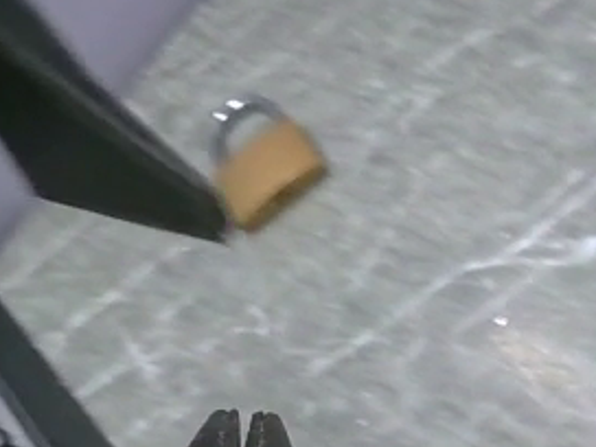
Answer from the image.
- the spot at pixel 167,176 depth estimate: 19 centimetres
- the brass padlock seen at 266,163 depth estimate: 56 centimetres
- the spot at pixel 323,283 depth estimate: 51 centimetres
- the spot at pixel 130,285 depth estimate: 59 centimetres
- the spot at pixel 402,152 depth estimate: 53 centimetres
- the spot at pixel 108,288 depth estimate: 60 centimetres
